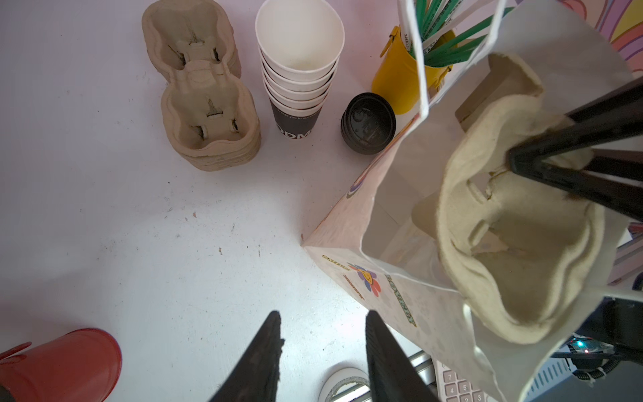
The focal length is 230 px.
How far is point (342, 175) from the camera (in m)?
0.387
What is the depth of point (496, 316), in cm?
10.4
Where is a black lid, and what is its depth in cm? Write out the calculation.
Location: (367, 124)
Endpoints: (354, 150), (383, 98)
Size in pixels = √((383 - 354)² + (150 - 98)²) = 60 px
True size ≈ 9.6 cm
Distance from the camera = focal length × true size / size in pixels = 230 × 9.6 / 60 = 36.8 cm
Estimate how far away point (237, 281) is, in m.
0.328
